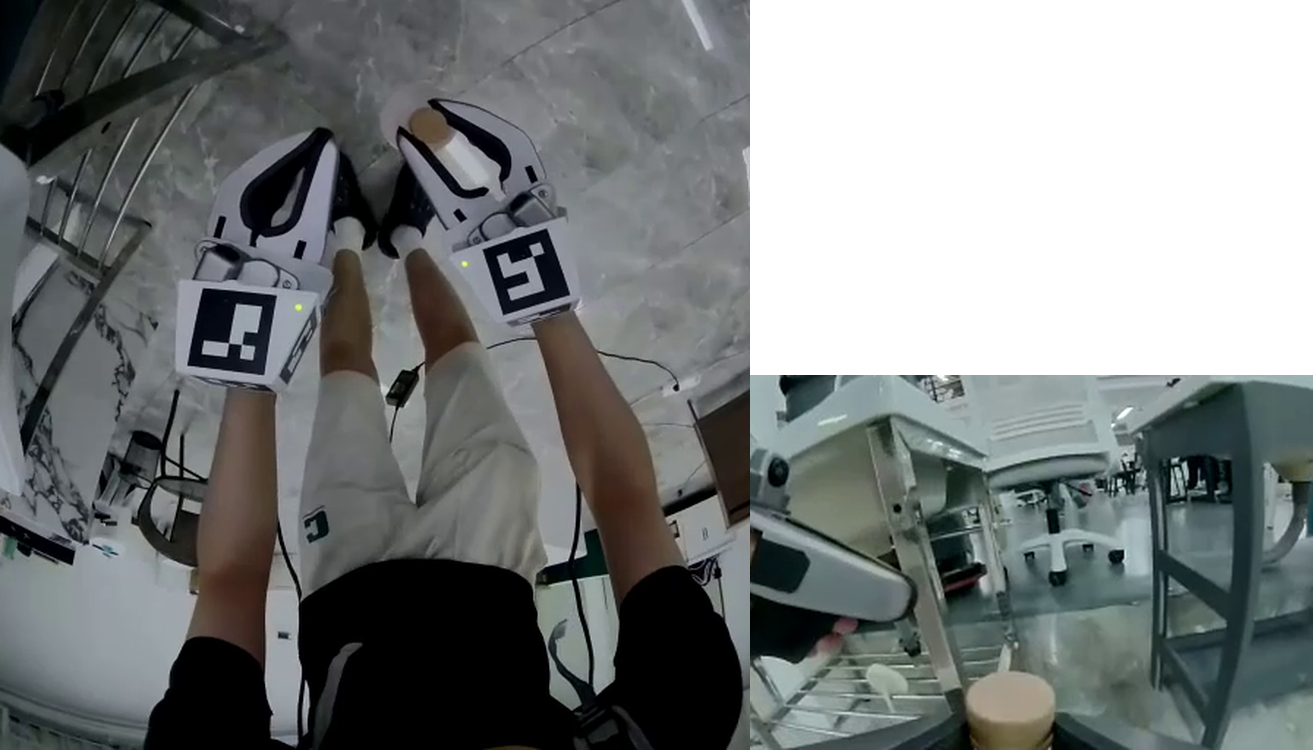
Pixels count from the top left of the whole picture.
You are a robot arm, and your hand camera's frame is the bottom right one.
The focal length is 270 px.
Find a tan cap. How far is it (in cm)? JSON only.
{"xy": [1007, 711], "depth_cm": 9.7}
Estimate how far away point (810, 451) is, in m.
0.238
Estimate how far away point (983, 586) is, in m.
1.050
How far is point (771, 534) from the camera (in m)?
0.077
